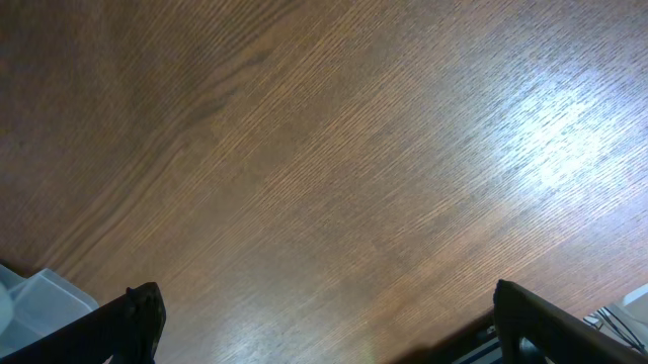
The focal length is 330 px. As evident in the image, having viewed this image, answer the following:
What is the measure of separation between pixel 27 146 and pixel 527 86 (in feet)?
1.33

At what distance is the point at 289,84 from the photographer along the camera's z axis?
24.8 cm

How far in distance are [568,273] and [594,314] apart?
0.187 ft

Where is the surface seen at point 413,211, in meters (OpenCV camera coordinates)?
(0.080, 0.027, 0.283)

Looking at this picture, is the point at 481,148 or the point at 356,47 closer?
the point at 356,47

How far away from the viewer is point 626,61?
9.09 inches

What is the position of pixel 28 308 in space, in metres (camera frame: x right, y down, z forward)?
(-0.276, 0.121, 0.307)

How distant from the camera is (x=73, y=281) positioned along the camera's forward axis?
32.8 cm

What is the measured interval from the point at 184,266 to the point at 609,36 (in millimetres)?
388

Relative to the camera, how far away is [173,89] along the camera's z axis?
9.96 inches

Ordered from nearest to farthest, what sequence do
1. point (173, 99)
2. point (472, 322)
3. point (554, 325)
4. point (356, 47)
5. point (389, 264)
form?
point (554, 325) → point (356, 47) → point (173, 99) → point (389, 264) → point (472, 322)

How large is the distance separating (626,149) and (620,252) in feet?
0.32

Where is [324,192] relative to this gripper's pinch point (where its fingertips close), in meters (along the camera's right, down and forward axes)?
(0.003, -0.025, 0.185)

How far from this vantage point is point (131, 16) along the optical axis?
0.23 m

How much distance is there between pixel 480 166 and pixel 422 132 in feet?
0.18

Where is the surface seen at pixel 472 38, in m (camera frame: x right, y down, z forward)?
(0.107, -0.100, 0.230)

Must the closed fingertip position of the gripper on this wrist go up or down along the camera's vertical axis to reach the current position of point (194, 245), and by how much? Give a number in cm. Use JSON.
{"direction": "down", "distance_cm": 2.5}

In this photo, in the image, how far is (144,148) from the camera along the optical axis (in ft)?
0.89

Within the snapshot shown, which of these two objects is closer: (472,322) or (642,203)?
(642,203)

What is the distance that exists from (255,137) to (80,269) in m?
0.23

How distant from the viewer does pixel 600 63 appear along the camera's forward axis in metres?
0.23

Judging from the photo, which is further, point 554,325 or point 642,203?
point 642,203

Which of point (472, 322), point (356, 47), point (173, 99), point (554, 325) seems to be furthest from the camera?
point (472, 322)

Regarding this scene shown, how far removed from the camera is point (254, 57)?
24.2 cm

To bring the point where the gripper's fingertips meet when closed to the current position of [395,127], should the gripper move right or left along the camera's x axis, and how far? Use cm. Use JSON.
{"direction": "right", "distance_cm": 5.8}

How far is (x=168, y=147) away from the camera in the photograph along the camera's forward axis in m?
0.27

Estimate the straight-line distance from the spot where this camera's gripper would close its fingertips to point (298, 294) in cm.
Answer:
24.1
